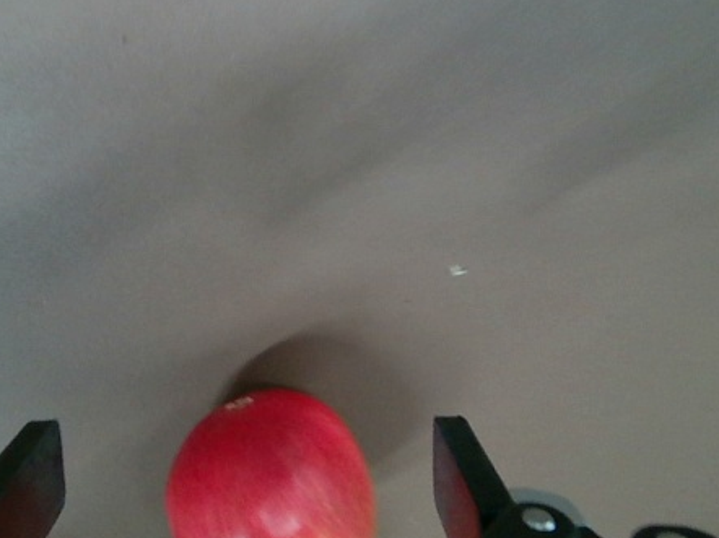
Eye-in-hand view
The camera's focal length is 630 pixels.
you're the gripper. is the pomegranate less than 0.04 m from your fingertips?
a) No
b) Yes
a) No

